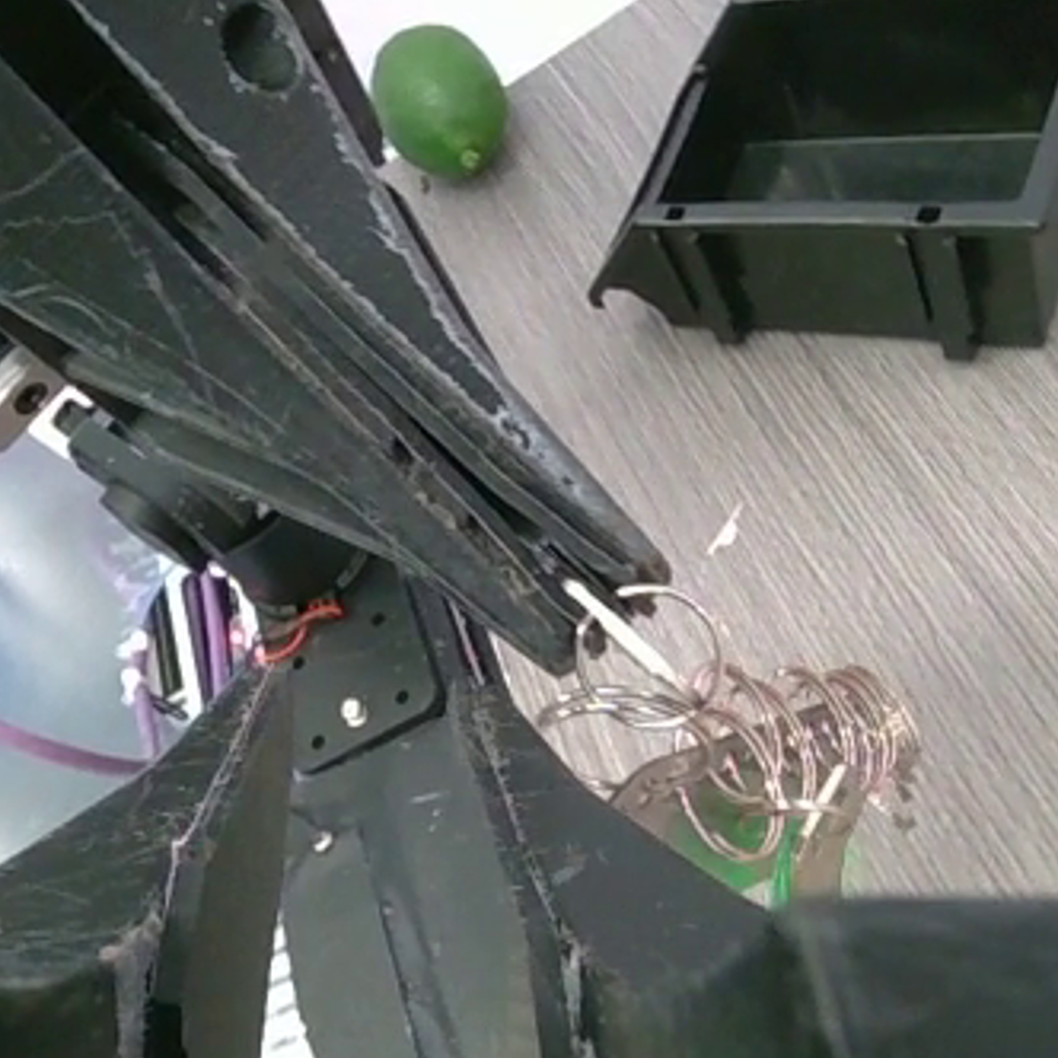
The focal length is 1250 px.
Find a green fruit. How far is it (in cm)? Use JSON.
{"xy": [441, 106], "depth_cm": 60.0}
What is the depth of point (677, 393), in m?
0.508
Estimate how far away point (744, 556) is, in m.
0.458
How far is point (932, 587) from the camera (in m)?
0.417
